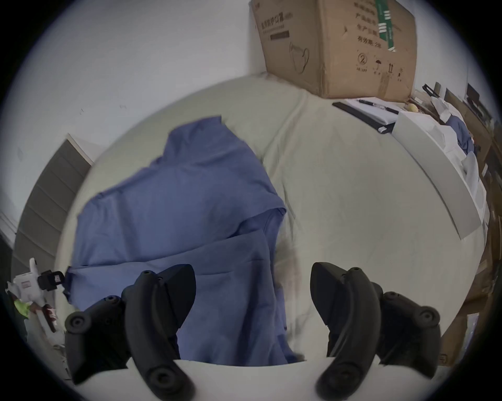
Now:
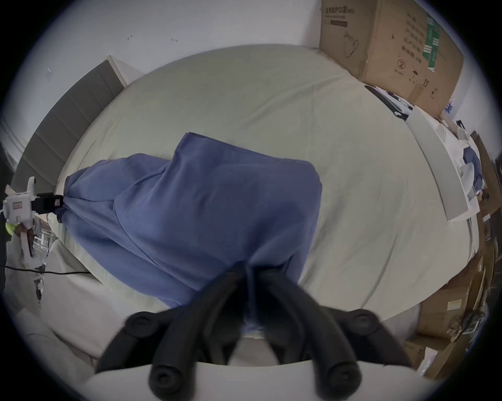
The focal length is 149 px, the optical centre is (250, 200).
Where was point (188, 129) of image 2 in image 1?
[148, 266]
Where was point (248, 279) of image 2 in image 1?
moved
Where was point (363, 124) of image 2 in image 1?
[355, 184]
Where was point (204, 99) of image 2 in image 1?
[154, 208]
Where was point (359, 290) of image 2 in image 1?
out of view
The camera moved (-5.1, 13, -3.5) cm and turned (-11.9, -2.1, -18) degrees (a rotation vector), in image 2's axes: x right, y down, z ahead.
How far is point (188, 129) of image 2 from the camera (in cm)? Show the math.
Match in image 1: (148, 266)
Lens distortion: too large to triangulate
Depth: about 21.8 cm
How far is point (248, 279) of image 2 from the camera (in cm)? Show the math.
Match in image 1: it moved, so can't triangulate
Depth: about 8.5 cm
